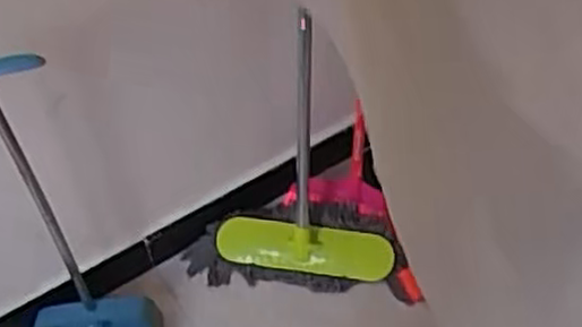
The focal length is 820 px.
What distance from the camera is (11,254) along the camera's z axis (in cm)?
131.5

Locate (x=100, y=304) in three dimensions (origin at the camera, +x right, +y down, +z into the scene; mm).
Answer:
(-333, 247, 1474)

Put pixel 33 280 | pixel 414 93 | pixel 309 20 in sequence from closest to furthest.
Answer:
1. pixel 414 93
2. pixel 309 20
3. pixel 33 280

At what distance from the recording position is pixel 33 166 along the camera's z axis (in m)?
1.208

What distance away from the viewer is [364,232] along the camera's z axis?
1533mm

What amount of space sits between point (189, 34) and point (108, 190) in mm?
309

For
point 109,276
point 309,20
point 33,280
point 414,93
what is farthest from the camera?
point 109,276

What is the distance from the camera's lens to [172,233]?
1.572 meters

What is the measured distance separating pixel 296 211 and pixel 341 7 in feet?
1.974

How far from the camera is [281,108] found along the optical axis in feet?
4.844

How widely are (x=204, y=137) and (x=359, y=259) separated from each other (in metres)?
0.364

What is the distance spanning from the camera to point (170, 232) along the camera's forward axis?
5.147 ft

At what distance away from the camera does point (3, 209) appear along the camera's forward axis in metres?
1.251

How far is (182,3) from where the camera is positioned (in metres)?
1.214

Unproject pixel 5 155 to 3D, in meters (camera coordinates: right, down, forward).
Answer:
(-0.398, -0.012, 1.170)

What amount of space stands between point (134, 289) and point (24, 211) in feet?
1.177

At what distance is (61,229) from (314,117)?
1.619 feet

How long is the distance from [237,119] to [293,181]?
201 mm

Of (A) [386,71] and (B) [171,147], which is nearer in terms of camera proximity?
(A) [386,71]

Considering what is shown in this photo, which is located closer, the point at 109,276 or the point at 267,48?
the point at 267,48

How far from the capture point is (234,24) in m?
1.277

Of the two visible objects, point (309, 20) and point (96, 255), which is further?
point (96, 255)

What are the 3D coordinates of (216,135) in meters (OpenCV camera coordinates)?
(-0.132, -0.052, 1.484)
